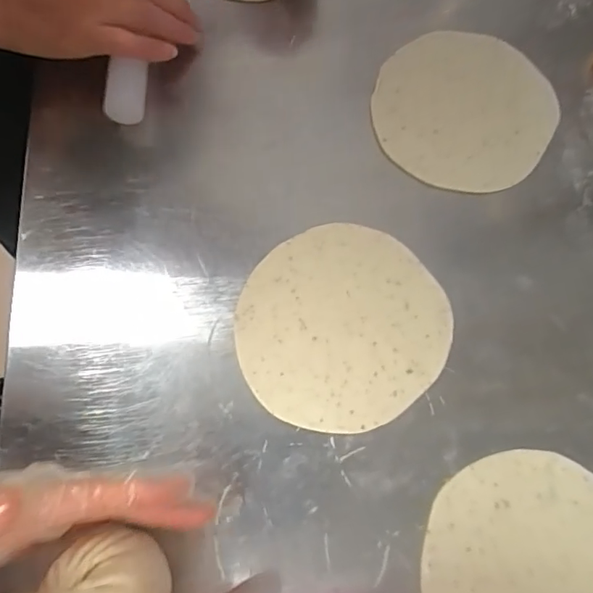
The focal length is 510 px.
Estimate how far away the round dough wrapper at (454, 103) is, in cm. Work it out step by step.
Edges: (370, 112), (560, 112)
Actual span: about 13.7 cm
Apparent span = 560 - 370 = 190 px
Distance from the camera = focal length * actual span / apparent span = 510 * 13.7 / 190 = 36.8 cm
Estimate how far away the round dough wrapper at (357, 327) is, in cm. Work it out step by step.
Edges: (233, 331), (453, 330)
Actual span: about 13.9 cm
Apparent span = sqrt((453 - 233)^2 + (331 - 330)^2) = 220 px
Distance from the camera = focal length * actual span / apparent span = 510 * 13.9 / 220 = 32.2 cm
